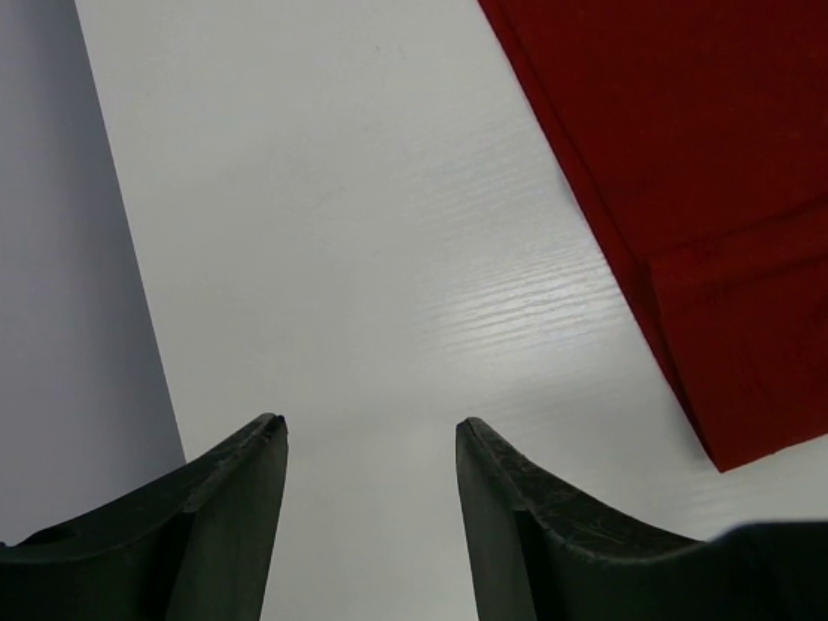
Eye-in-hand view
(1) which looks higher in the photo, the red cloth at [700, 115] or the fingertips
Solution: The red cloth at [700, 115].
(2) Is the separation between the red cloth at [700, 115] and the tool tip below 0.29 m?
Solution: Yes.
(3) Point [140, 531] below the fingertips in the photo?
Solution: Yes.
